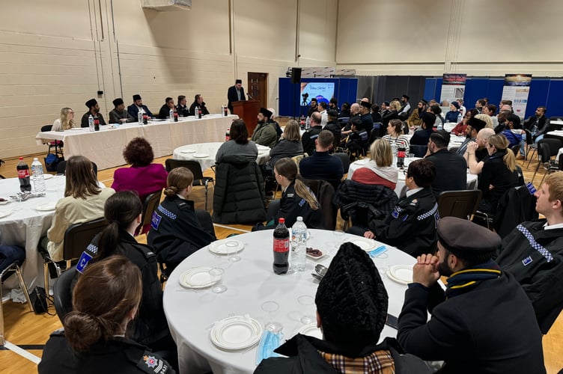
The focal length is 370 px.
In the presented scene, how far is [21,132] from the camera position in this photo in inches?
332

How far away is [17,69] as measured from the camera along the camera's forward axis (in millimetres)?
8062

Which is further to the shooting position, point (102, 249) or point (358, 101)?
point (358, 101)

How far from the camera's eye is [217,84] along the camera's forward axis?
1348 cm

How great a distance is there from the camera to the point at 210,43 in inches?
508

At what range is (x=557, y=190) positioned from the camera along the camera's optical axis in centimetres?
221

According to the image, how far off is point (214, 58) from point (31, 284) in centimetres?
1130

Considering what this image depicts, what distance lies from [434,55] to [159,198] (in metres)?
16.9

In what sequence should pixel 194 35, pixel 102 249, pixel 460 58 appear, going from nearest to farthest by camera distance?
pixel 102 249 < pixel 194 35 < pixel 460 58

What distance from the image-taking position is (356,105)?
938 centimetres

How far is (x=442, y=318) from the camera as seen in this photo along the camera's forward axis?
1362 millimetres

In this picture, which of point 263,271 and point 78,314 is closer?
point 78,314

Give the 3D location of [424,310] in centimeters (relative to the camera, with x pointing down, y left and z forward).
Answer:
(53, -61, 157)

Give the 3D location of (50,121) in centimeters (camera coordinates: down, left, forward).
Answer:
(-160, 563, 891)

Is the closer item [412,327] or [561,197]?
[412,327]

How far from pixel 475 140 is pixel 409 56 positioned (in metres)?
13.4

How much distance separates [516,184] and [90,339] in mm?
4465

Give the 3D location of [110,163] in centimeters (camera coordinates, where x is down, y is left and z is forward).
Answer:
(-49, 359, 766)

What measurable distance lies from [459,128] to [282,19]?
10543mm

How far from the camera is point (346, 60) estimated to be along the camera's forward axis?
19234 millimetres

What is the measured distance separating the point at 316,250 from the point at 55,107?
906cm

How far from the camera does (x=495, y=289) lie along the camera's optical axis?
1346 mm

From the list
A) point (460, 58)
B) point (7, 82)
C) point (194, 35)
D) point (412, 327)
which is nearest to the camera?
point (412, 327)
